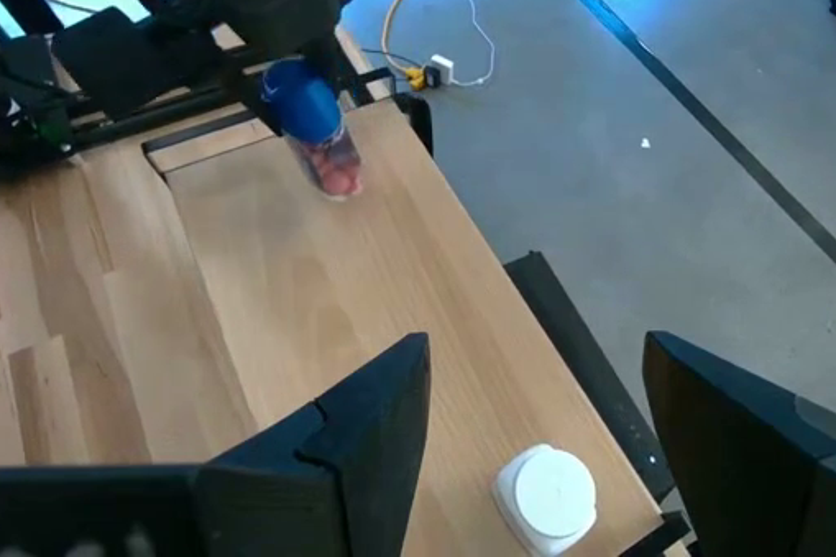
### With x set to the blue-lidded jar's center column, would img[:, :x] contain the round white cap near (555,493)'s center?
no

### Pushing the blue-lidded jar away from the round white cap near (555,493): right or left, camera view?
left

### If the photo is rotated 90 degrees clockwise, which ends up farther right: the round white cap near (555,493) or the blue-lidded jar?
the blue-lidded jar

